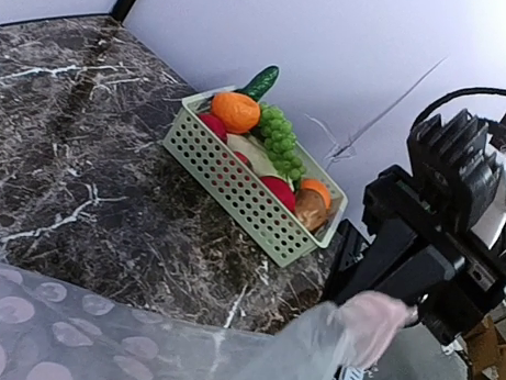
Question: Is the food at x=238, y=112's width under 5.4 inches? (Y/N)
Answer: Y

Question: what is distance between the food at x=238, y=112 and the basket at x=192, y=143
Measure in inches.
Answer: 3.6

